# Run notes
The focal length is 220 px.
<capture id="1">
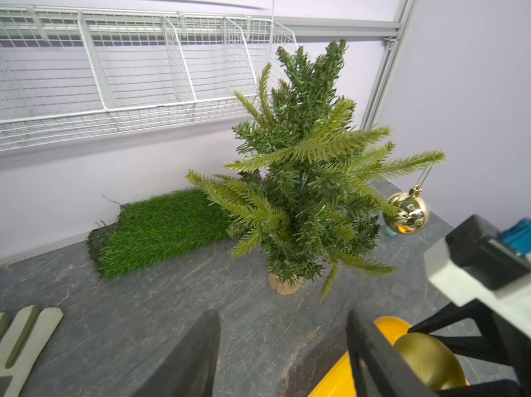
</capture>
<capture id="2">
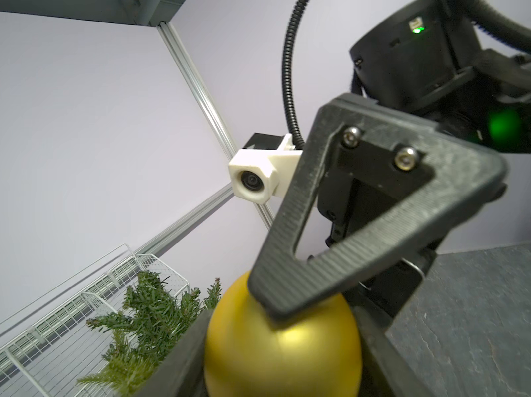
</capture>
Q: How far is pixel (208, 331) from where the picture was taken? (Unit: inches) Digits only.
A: 3.2
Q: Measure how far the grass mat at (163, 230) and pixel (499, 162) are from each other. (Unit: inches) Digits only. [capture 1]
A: 32.5
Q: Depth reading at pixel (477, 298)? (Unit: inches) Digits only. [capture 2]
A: 17.1
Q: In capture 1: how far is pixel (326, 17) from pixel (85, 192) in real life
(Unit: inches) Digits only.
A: 26.8
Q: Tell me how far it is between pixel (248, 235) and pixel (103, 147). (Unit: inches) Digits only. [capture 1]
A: 15.5
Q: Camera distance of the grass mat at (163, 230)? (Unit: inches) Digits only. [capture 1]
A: 19.8
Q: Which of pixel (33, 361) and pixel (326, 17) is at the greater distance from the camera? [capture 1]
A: pixel (326, 17)
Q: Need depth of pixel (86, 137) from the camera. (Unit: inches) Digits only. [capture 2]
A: 21.5
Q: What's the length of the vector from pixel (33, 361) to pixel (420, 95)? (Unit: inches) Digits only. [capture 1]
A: 40.3
